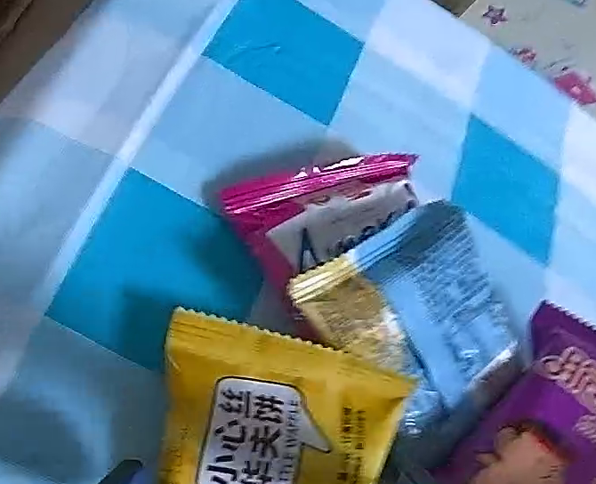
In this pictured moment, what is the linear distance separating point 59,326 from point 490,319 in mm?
129

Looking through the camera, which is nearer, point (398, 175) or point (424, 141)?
point (398, 175)

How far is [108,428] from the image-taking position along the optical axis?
16.6cm

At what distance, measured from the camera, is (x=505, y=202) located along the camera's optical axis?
264mm

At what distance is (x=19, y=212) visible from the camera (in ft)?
0.59

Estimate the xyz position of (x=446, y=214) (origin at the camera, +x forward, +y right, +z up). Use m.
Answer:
(0.206, 0.047, 0.009)

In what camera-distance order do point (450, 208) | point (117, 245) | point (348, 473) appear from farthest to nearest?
1. point (450, 208)
2. point (117, 245)
3. point (348, 473)

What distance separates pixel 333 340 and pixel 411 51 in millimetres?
153

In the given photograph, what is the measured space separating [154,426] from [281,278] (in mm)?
57

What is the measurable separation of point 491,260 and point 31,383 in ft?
0.56

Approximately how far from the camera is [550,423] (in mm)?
179

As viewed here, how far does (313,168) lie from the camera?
0.690 feet

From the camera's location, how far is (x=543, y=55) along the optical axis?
30.5 centimetres

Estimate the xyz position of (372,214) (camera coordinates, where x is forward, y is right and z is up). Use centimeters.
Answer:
(20.7, 2.3, 0.9)

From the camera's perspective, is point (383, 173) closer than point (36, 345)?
No

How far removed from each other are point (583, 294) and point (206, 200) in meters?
0.16

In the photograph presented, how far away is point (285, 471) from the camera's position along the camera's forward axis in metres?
0.16

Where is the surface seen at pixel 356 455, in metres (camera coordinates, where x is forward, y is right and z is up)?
(0.164, 0.015, -0.055)

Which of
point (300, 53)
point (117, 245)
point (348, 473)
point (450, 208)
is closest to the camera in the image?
point (348, 473)

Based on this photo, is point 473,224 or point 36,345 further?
point 473,224

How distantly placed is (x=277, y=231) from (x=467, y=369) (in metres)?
0.07

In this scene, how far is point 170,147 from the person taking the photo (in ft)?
0.69

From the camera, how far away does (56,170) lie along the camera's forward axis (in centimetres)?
18.9
